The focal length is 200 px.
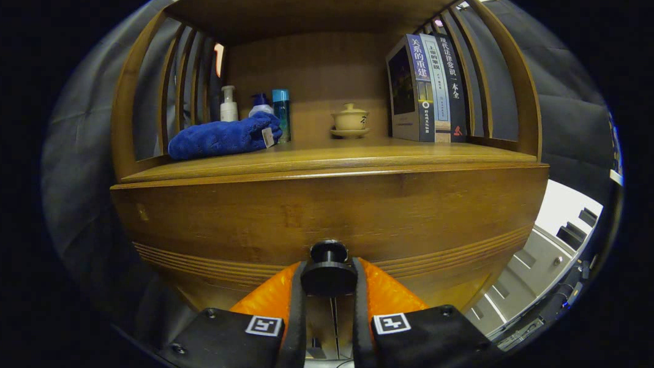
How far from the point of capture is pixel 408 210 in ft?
0.525

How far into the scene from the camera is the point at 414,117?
1.030 ft

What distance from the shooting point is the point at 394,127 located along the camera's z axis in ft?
1.450

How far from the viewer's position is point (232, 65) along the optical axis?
1.436ft

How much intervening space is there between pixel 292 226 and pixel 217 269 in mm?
113

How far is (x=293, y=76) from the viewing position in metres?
0.457

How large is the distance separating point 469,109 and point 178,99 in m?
0.542

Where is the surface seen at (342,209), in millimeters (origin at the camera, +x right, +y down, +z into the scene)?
(12, 24, 159)

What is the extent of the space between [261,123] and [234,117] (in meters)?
0.197

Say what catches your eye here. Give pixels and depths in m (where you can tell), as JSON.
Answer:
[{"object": "white pump bottle", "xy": [229, 105], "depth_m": 0.425}, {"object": "crumpled blue plush towel", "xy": [221, 136], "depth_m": 0.255}, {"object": "saucer", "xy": [351, 134], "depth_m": 0.408}, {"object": "blue-capped bottle", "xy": [261, 105], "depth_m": 0.423}, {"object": "countertop", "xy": [362, 157]}]

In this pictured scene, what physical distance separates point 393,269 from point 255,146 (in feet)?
0.849

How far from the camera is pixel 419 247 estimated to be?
17.1cm

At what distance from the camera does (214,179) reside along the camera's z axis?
0.157 metres

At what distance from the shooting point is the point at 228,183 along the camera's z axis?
0.509 ft

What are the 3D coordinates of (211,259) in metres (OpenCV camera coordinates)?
(-0.125, 0.093, 0.175)

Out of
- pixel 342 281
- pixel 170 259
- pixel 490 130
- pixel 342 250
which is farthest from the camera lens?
pixel 490 130

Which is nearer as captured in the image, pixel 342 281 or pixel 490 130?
pixel 342 281

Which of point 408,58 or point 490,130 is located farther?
point 408,58
